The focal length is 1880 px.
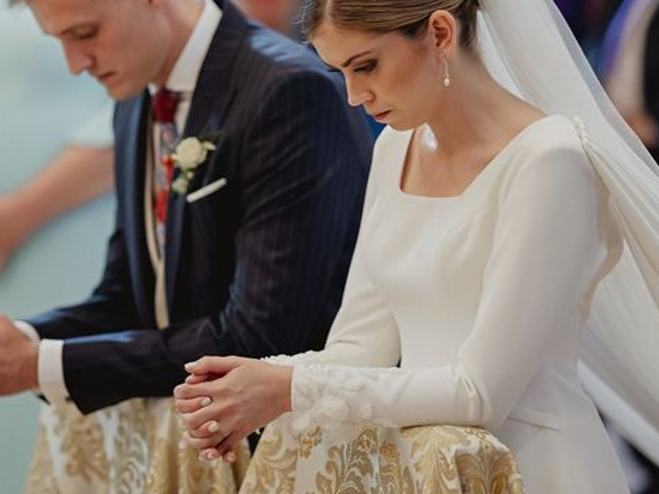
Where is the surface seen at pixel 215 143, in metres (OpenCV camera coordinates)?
(-0.20, -0.18, 3.31)

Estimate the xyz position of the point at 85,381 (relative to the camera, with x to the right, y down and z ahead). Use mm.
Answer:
(-424, 234, 3265)

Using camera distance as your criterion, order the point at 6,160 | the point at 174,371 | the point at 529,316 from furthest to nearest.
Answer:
the point at 6,160 > the point at 174,371 > the point at 529,316

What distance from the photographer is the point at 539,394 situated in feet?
9.18

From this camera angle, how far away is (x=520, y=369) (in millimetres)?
2698

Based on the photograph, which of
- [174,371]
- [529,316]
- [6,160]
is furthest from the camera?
[6,160]

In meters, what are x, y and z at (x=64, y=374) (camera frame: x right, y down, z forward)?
(-0.46, 0.22, 3.27)

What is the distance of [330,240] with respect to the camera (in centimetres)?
330

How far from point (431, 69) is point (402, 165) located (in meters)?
0.22

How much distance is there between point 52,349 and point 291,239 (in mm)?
461

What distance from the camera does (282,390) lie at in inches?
107

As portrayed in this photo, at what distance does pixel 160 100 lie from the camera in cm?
349

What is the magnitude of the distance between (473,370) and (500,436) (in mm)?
147

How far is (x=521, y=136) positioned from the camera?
275 centimetres

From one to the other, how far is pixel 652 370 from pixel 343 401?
0.60 metres

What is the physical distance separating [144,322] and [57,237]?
1.22 meters

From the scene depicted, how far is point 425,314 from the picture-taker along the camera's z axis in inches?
112

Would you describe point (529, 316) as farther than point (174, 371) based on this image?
No

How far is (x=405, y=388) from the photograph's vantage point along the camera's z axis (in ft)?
8.88

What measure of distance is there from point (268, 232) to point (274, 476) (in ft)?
1.77

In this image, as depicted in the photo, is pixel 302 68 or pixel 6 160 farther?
pixel 6 160

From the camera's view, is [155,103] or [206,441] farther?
[155,103]

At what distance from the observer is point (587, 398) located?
2.84 metres
